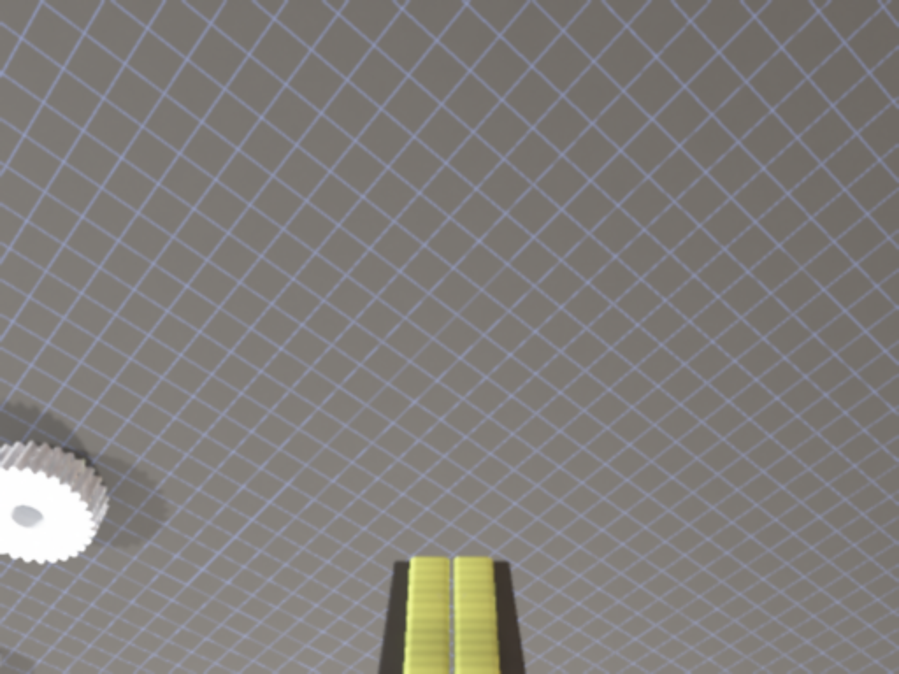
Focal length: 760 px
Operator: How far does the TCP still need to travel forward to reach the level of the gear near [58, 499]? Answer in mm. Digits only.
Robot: 89
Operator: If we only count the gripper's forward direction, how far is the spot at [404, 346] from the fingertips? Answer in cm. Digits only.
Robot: 10.4
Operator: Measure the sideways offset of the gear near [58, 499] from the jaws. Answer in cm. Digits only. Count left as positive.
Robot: 12.7
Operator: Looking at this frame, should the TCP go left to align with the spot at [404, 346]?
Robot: yes
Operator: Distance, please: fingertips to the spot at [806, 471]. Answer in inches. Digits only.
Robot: 6.9
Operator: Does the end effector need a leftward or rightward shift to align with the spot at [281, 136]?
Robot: left
